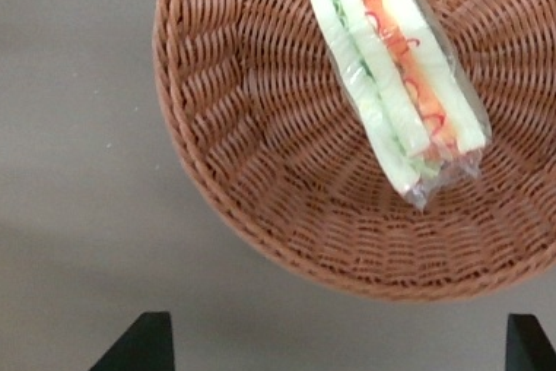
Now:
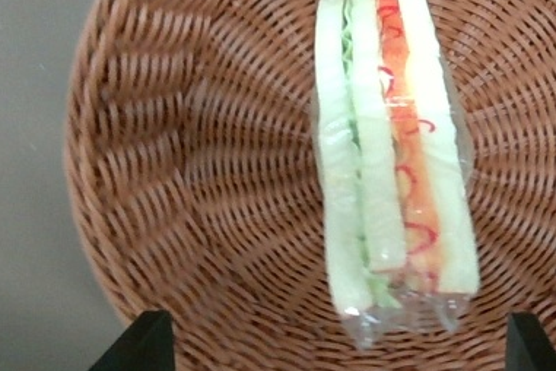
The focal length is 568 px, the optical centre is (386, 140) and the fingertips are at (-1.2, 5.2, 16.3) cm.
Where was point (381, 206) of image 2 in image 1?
[400, 112]
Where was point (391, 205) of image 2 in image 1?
[407, 108]
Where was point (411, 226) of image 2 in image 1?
[426, 117]
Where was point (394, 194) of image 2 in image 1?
[407, 101]
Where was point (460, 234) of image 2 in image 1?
[460, 110]
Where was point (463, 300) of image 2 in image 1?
[478, 153]
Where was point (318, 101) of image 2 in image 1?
[333, 55]
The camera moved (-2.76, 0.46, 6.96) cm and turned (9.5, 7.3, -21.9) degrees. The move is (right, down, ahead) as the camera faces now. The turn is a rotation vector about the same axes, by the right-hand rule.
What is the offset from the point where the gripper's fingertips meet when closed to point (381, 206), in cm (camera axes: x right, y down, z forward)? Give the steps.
In image 1: (400, 112)
Lens distortion: small
With the camera's turn undone = (400, 112) rotated by (-9.5, -7.3, 21.9) degrees = (320, 198)
Shift in x = 320 - 381 = -61 px
Pixels from centre = 320 - 386 = -66 px
Depth = (focal length · move right - pixels from centre · move ahead) / shift = (568 · (-2.76) - (-66) · 6.96) / (-61) = (-1567.68 - (-459.36)) / (-61) = -1108.32 / (-61) = 18.2 cm
Right of the camera = (x - centre x) · depth / focal length = (381 - 386) · 18.2 / 568 = -0.2 cm
Down from the camera = (y - centre y) · depth / focal length = (206 - 140) · 18.2 / 568 = 2.1 cm
Offset = (right, down, depth) - fingertips = (-0.2, 2.1, 18.2) - (-1.2, 5.2, 16.3) = (1.0, -3.1, 1.9) cm
Is that point where the fingertips would close? no
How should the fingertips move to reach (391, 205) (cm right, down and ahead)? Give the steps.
In image 1: (407, 108)
Lens distortion: small
With the camera's turn undone = (407, 108) rotated by (-9.5, -7.3, 21.9) degrees = (329, 197)
Shift in x = 329 - 391 = -62 px
Pixels from centre = 329 - 386 = -57 px
Depth = (focal length · move right - pixels from centre · move ahead) / shift = (568 · (-2.76) - (-57) · 6.96) / (-62) = (-1567.68 - (-396.72)) / (-62) = -1170.96 / (-62) = 18.9 cm
Right of the camera = (x - centre x) · depth / focal length = (391 - 386) · 18.9 / 568 = 0.2 cm
Down from the camera = (y - centre y) · depth / focal length = (205 - 140) · 18.9 / 568 = 2.2 cm
Offset = (right, down, depth) - fingertips = (0.2, 2.2, 18.9) - (-1.2, 5.2, 16.3) = (1.4, -3.0, 2.6) cm
Is that point where the fingertips would close? no
